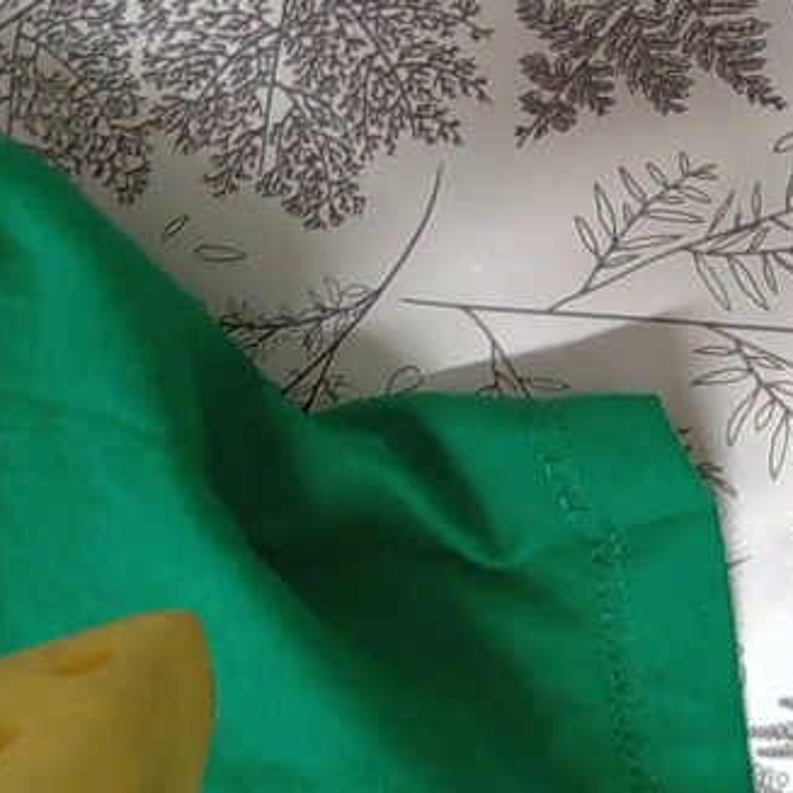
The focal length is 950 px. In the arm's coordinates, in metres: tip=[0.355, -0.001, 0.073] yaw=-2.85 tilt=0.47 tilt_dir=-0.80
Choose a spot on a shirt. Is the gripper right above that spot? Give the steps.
Shirt: pixel (617, 680)
Going straight down, the gripper lands at: (590, 508)
Gap right in the picture ≈ 0.003 m
Gap up in the picture ≈ -0.028 m
Picture right, in the arm's axes = (cos(yaw), sin(yaw)) = (cos(-2.85), sin(-2.85)) = (-0.958, -0.287)
Picture up, in the arm's axes = (-sin(yaw), cos(yaw)) = (0.287, -0.958)
Move = gap right × picture right + gap up × picture up = 0.003 × (-0.958, -0.287) + (-0.028) × (0.287, -0.958) = (-0.011, 0.026) m
Goal = tip + move = (0.355, -0.001) + (-0.011, 0.026) = (0.344, 0.025) m
Length of the move = √((-0.011)² + 0.026²) = 0.028 m
Lined up (within 0.02 m)? 0.028 ≥ 0.02, so no
